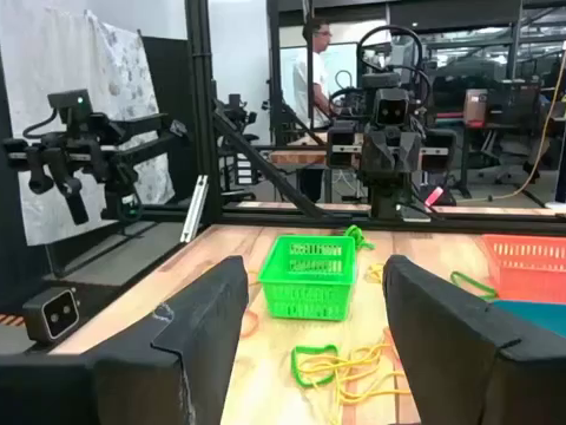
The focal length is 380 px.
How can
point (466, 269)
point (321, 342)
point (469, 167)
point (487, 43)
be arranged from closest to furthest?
point (321, 342) → point (466, 269) → point (487, 43) → point (469, 167)

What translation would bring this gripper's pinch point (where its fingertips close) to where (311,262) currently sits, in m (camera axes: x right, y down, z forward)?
(0.032, 0.057, 0.466)

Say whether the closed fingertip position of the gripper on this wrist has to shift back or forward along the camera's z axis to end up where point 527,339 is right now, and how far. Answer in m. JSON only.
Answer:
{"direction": "back", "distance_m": 0.046}

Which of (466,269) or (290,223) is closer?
(466,269)

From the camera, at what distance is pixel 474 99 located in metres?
3.915

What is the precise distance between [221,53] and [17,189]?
2.336 m

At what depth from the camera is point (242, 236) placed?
0.753 m

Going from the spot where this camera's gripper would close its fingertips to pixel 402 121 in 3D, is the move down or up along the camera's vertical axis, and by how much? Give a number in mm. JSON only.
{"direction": "up", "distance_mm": 155}

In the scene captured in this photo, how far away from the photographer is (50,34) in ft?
8.754

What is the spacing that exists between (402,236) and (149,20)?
4037 millimetres

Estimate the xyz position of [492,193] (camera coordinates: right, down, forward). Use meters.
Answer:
(2.180, -0.203, 3.972)

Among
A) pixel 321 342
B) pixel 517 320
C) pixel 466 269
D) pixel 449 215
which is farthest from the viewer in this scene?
pixel 449 215

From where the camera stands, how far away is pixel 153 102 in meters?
3.691

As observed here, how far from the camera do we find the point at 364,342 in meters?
0.412

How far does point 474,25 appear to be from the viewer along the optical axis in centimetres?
385.5

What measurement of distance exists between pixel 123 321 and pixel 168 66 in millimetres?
3934

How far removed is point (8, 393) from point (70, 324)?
47.6 centimetres

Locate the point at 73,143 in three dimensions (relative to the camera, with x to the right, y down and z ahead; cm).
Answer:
(-45.5, -15.0, 83.2)

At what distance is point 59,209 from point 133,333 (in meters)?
3.010

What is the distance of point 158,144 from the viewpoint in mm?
985

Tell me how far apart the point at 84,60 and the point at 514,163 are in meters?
4.603

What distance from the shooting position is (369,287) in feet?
1.746

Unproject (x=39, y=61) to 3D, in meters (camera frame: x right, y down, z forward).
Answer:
(-1.656, -1.023, 2.587)

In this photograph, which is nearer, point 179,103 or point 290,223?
point 290,223

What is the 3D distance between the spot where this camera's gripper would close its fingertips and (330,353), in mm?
318

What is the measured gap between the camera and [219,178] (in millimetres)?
802

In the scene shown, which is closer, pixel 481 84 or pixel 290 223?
pixel 290 223
